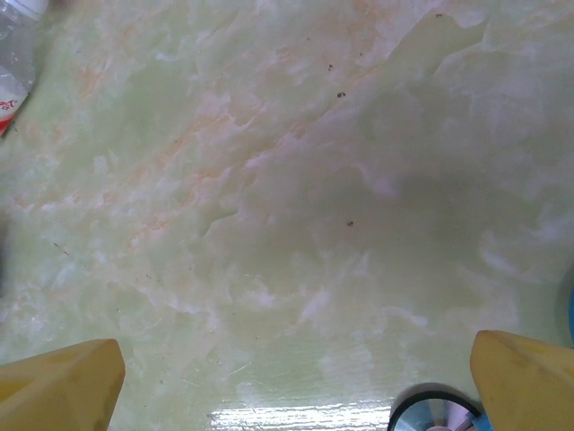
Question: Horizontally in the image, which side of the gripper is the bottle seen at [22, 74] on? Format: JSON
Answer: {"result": "left"}

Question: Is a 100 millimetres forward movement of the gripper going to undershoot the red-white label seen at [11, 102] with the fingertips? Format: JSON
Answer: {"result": true}

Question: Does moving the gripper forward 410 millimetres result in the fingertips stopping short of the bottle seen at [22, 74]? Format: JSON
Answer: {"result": false}

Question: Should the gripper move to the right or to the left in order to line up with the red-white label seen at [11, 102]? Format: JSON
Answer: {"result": "left"}

